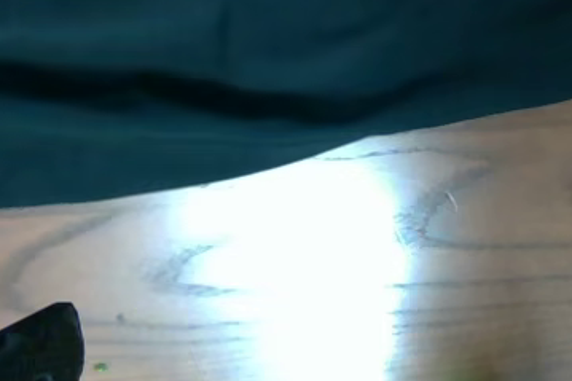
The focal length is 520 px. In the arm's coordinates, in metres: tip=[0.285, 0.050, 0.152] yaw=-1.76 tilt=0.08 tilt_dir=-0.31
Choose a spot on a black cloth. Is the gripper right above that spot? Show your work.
Black cloth: at (123, 34)
Where the gripper would land: (334, 116)
Offset right in the image ~ -0.096 m
Offset up in the image ~ 0.039 m
Image right, in the arm's axes = (cos(yaw), sin(yaw)) = (cos(-1.76), sin(-1.76)) = (-0.188, -0.982)
Image up, in the arm's axes = (-sin(yaw), cos(yaw)) = (0.982, -0.188)
Move = offset right * image right + offset up * image up = -0.096 * (-0.188, -0.982) + 0.039 * (0.982, -0.188) = (0.056, 0.087) m
Target = tip + move = (0.285, 0.050) + (0.056, 0.087) = (0.341, 0.137) m
Length of the move = sqrt(0.056**2 + 0.087**2) = 0.103 m
Lined up (within 0.02 m)? 0.103 >= 0.02, so no
